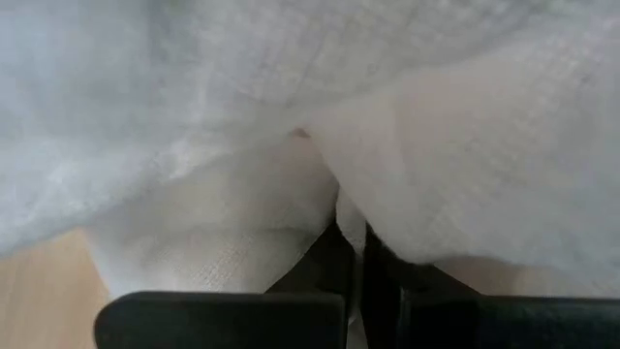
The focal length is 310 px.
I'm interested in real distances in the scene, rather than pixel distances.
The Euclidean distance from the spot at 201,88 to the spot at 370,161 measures 0.06 m.
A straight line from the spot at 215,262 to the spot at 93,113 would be 0.07 m long.
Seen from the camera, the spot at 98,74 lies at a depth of 0.11 m.
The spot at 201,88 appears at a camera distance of 0.11 m.
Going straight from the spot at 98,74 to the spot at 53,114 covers 0.02 m.
